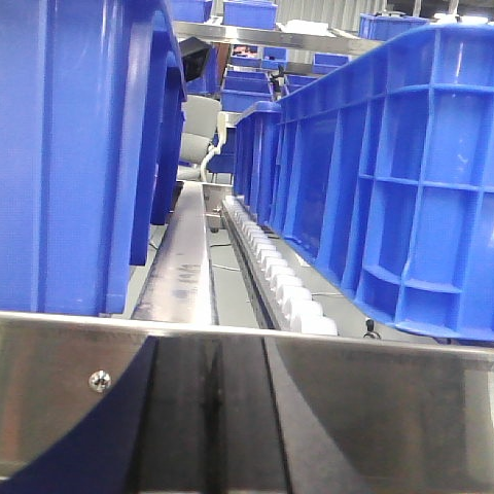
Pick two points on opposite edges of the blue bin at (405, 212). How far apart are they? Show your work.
Physical size: about 16.0 cm
Endpoints: (405, 33), (405, 330)
Apparent size = 330 - 33 = 297 px
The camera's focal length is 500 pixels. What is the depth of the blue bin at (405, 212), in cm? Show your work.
Distance = focal length * physical size / apparent size = 500 * 16.0 / 297 = 26.9 cm
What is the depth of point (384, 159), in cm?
29.4
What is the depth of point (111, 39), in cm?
21.9
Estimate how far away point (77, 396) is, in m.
0.212
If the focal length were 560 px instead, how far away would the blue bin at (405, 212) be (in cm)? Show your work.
Distance = focal length * physical size / apparent size = 560 * 16.0 / 297 = 30.2 cm
